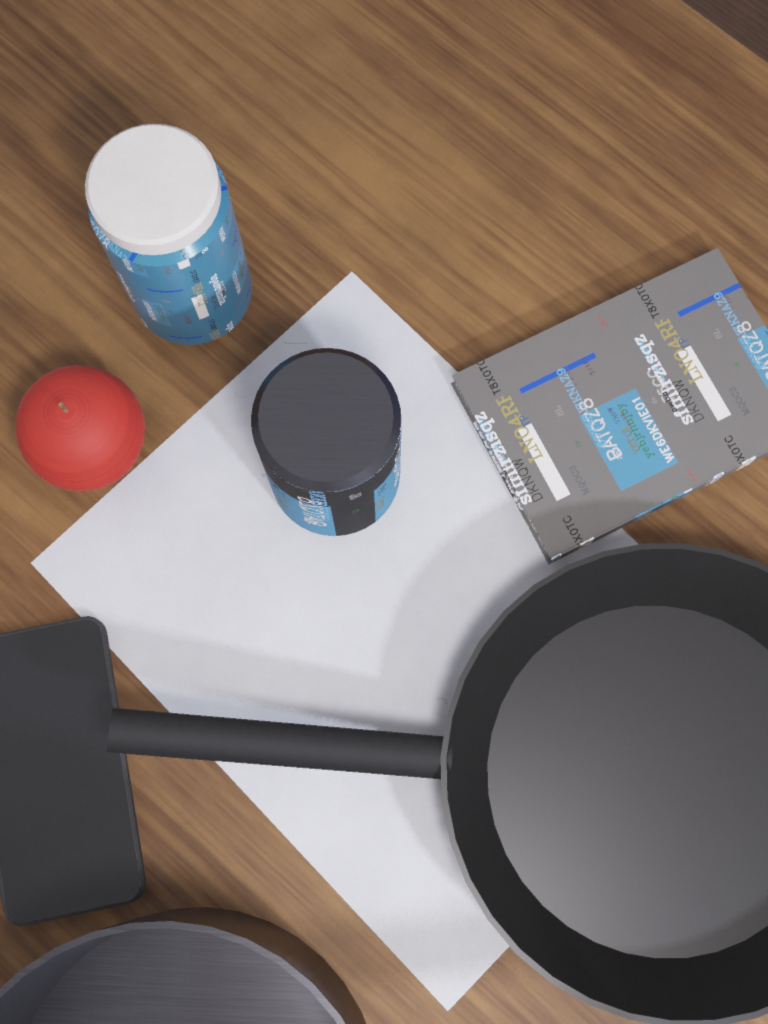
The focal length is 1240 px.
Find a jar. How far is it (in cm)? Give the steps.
Position in the image: (170, 232)
Edges: (112, 263), (231, 204)
Size in pixels = √((231 - 112)² + (263 - 204)²) = 133 px
Physical size ≈ 6.8 cm
Depth = focal length × physical size / size in pixels = 1240 × 6.8 / 133 = 63.4 cm
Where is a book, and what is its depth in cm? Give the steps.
Position in the image: (625, 404)
Edges: (586, 311), (680, 498)
Size in pixels = √((680 - 586)² + (498 - 311)²) = 209 px
Physical size ≈ 12.1 cm
Depth = focal length × physical size / size in pixels = 1240 × 12.1 / 209 = 71.8 cm
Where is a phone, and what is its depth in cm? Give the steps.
Position in the image: (63, 777)
Edges: (32, 627), (77, 914)
Size in pixels = √((77 - 32)² + (914 - 627)²) = 291 px
Physical size ≈ 15.5 cm
Depth = focal length × physical size / size in pixels = 1240 × 15.5 / 291 = 66.0 cm
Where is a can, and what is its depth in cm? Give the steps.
Position in the image: (329, 440)
Edges: (254, 442), (400, 442)
Size in pixels = 400 - 254 = 146 px
Physical size ≈ 7.1 cm
Depth = focal length × physical size / size in pixels = 1240 × 7.1 / 146 = 60.3 cm
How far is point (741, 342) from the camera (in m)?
0.71
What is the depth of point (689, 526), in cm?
70.3
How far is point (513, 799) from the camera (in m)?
0.67
